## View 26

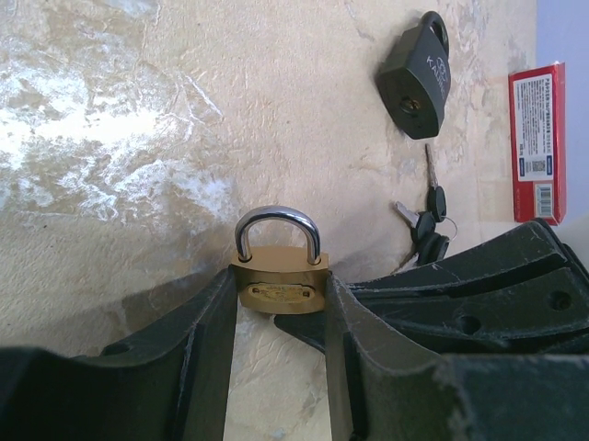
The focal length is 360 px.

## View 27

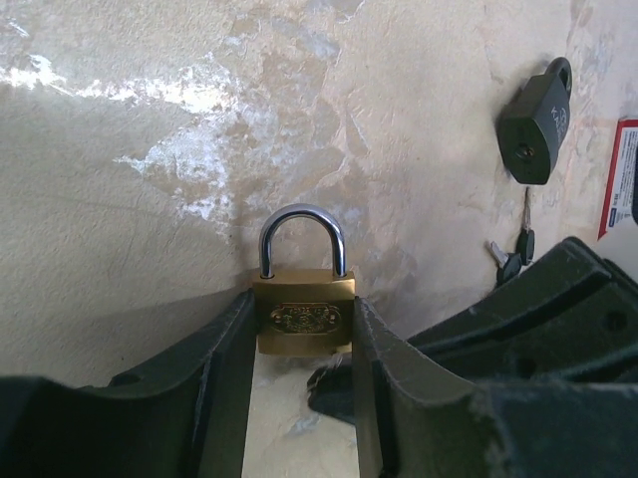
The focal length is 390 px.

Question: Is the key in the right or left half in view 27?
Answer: right

